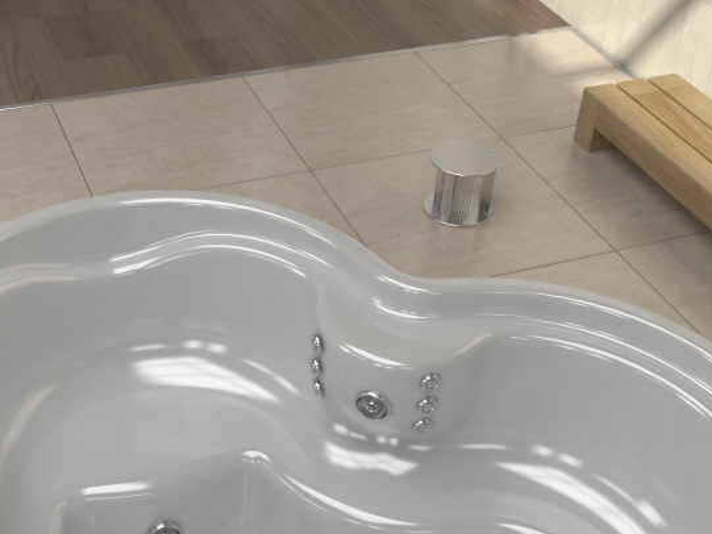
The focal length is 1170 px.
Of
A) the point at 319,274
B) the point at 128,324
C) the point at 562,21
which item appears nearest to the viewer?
the point at 319,274

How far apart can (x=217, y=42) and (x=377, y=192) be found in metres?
0.84

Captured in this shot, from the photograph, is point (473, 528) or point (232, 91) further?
point (232, 91)

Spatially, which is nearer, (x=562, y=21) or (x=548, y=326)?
(x=548, y=326)

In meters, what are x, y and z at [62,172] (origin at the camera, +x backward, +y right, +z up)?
(-2.63, -0.67, 0.21)

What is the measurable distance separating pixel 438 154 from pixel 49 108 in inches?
39.4

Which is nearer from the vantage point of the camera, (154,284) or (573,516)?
(573,516)

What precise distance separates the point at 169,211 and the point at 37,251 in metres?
0.30

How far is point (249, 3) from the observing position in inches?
135

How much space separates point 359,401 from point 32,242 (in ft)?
2.54

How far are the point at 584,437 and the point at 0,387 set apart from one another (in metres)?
1.24

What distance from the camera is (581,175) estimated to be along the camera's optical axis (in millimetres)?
2757

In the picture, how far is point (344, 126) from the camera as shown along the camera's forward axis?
9.44 ft

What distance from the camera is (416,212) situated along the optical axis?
2.59 metres

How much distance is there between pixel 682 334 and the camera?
226cm

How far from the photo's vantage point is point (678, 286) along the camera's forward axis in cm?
242

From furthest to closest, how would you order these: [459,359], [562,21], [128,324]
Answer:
1. [562,21]
2. [128,324]
3. [459,359]

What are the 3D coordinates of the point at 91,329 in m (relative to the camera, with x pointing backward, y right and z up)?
(-2.60, -0.60, -0.14)

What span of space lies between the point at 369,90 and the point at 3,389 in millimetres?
1215

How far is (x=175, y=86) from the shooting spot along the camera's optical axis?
9.83ft

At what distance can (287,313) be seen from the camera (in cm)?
256

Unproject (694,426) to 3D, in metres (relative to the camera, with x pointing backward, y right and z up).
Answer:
(-2.23, 0.64, -0.30)

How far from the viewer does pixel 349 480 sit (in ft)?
8.03
